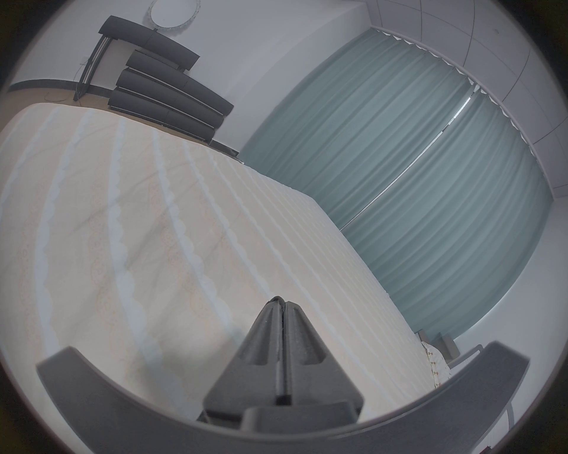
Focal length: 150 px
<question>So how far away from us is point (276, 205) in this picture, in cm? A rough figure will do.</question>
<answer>46 cm from the camera.</answer>
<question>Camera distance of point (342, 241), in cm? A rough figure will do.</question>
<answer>86 cm, roughly.</answer>
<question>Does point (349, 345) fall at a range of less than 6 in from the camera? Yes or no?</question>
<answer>No.</answer>
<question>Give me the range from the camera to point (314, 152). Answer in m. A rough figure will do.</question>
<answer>1.46 m, roughly.</answer>
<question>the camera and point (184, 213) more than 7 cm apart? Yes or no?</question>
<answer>Yes.</answer>
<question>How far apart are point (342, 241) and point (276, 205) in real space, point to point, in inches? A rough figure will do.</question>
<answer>Close to 22 in.</answer>
